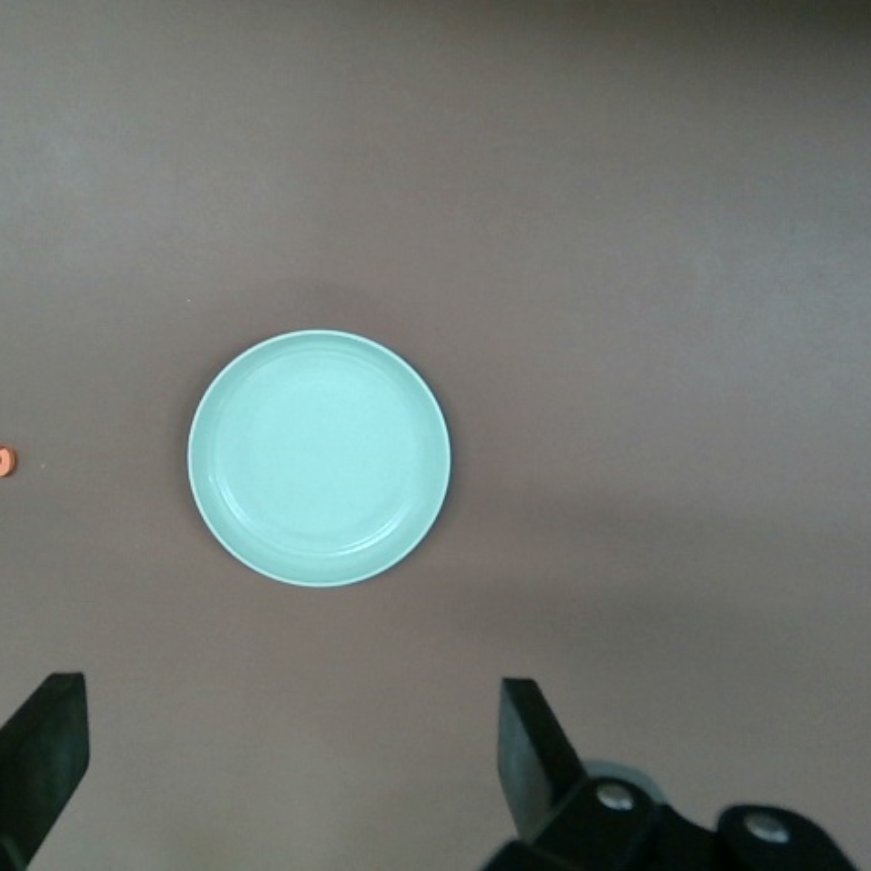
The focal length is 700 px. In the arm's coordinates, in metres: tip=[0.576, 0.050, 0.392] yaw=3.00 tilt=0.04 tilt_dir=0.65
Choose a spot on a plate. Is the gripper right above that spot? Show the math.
Plate: at (318, 443)
Going straight down, the gripper lands at: (341, 442)
Gap right in the picture ≈ -0.018 m
Gap up in the picture ≈ -0.002 m
Picture right, in the arm's axes = (cos(yaw), sin(yaw)) = (cos(3.00), sin(3.00)) = (-0.990, 0.141)
Picture up, in the arm's axes = (-sin(yaw), cos(yaw)) = (-0.141, -0.990)
Move = gap right * picture right + gap up * picture up = -0.018 * (-0.990, 0.141) + (-0.002) * (-0.141, -0.990) = (0.018, -0.001) m
Target = tip + move = (0.576, 0.050) + (0.018, -0.001) = (0.594, 0.049) m
Length of the move = sqrt(0.018^2 + (-0.001)^2) = 0.018 m
Lined up (within 0.02 m)? 0.018 < 0.02, so yes
